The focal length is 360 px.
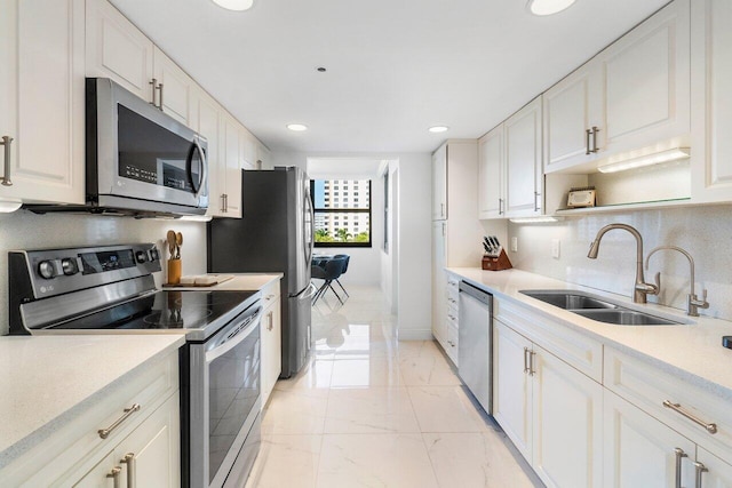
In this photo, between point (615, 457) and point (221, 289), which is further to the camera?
point (221, 289)

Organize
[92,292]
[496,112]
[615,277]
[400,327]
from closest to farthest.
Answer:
[92,292] → [615,277] → [496,112] → [400,327]

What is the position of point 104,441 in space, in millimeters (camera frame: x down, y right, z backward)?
(482, -637, -877)

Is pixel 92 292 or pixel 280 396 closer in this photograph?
pixel 92 292

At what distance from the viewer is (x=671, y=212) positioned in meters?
1.68

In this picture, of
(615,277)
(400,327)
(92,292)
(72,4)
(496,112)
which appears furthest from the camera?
(400,327)

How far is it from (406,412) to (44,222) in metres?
2.26

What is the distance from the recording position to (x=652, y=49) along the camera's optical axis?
1474mm

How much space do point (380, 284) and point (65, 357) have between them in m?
7.13

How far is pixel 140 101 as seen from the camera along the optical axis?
144 centimetres

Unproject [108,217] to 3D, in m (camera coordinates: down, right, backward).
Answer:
(-0.13, -1.28, -1.79)

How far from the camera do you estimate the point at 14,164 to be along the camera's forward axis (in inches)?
39.3

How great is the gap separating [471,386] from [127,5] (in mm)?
2868

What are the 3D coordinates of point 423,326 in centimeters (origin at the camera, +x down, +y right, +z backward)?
(93, 65, -407)

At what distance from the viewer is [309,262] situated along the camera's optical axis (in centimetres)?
334

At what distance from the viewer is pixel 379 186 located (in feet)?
26.3

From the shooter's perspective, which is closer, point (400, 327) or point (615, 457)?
point (615, 457)

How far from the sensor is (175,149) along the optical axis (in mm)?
1710

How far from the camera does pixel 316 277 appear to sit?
20.0ft

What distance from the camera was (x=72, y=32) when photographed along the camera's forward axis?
3.97 feet

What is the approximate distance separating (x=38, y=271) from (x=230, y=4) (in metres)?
1.24

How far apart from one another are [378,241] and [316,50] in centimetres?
646

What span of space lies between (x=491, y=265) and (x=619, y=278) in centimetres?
123
